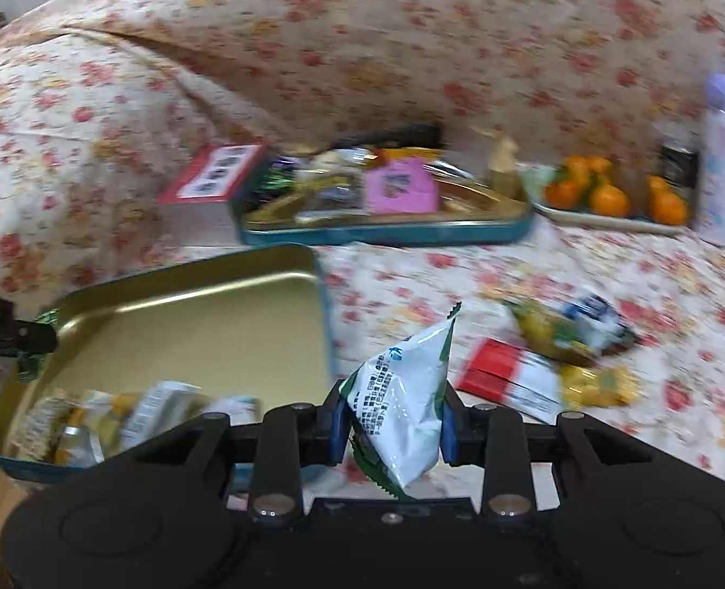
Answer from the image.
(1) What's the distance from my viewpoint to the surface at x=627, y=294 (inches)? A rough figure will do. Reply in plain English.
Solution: The camera is separated from the surface at x=627, y=294 by 11 inches.
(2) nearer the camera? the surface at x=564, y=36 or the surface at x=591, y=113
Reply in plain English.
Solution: Between the surface at x=564, y=36 and the surface at x=591, y=113, the lens is nearest to the surface at x=564, y=36.
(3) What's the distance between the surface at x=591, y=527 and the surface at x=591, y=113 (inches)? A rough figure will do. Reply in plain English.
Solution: Measured point to point, the surface at x=591, y=527 and the surface at x=591, y=113 are 19 inches apart.
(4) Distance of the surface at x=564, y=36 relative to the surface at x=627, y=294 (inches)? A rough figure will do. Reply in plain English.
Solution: From the surface at x=627, y=294 to the surface at x=564, y=36 it is 11 inches.
